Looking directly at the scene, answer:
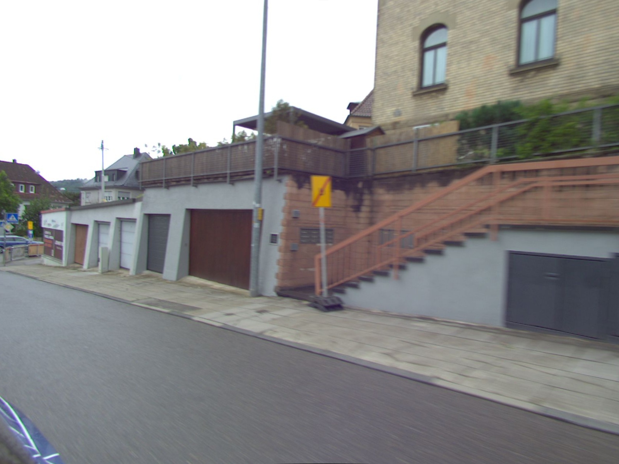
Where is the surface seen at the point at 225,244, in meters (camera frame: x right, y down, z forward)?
(-2.56, 0.36, 11.92)

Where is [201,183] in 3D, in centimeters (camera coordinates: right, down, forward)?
(-346, -152, 1261)

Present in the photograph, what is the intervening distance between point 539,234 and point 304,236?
18.4 feet

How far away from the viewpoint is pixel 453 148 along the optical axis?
9.37 metres

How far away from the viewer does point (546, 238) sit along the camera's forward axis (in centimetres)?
534

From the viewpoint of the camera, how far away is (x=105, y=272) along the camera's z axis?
17622 mm

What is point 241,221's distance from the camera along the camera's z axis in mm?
11301

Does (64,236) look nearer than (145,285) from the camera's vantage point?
No

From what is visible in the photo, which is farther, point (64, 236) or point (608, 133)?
point (64, 236)

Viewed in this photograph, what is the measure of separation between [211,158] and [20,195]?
207ft

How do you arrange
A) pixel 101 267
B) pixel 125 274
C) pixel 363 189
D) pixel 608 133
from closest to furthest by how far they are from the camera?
pixel 608 133 < pixel 363 189 < pixel 125 274 < pixel 101 267

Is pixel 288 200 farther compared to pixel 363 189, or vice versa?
pixel 363 189

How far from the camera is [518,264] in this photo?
5.59 m

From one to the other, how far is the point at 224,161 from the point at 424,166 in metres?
5.65

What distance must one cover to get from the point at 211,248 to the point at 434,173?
718cm

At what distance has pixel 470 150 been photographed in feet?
30.8

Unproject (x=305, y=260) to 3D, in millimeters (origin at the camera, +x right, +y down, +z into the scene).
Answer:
(-101, 702, 9897)

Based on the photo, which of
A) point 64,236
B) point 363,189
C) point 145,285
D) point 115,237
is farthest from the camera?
point 64,236

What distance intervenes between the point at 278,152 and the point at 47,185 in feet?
232

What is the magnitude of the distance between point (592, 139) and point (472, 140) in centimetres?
248

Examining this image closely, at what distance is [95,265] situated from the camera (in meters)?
20.1

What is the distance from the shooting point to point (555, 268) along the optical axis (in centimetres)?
526

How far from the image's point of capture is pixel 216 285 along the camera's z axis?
11.9 metres
